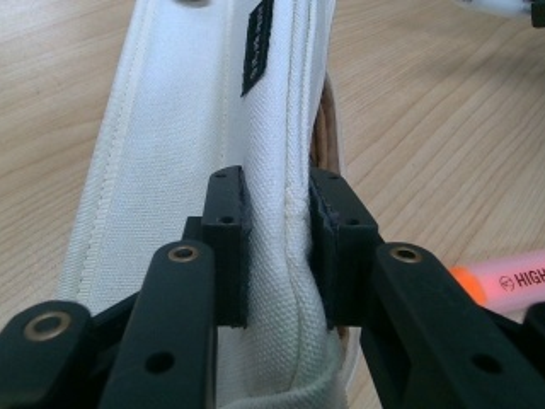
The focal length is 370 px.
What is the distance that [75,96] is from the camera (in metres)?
0.183

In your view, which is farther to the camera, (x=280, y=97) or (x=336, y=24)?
(x=336, y=24)

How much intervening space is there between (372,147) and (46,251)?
174mm

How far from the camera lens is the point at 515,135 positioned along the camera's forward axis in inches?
9.94

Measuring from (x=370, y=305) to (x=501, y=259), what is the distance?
149 millimetres

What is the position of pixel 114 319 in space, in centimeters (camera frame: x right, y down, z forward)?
(-2.9, 2.1, 6.7)

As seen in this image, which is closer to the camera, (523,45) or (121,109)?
(121,109)

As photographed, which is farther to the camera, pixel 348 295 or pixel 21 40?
pixel 21 40

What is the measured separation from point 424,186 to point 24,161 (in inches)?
8.08

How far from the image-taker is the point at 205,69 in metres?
0.194

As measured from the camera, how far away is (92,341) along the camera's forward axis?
0.059 m

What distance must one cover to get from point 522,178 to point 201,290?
0.787 feet

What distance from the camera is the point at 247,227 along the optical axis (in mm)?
89

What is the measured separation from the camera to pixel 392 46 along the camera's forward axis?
0.265m

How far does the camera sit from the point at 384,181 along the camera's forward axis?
0.208 m

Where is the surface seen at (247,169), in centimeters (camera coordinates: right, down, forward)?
(-0.7, -1.0, 10.5)

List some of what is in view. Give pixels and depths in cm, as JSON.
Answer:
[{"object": "highlighter", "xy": [528, 276], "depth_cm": 18.4}]

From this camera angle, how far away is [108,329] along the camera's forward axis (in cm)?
6.5
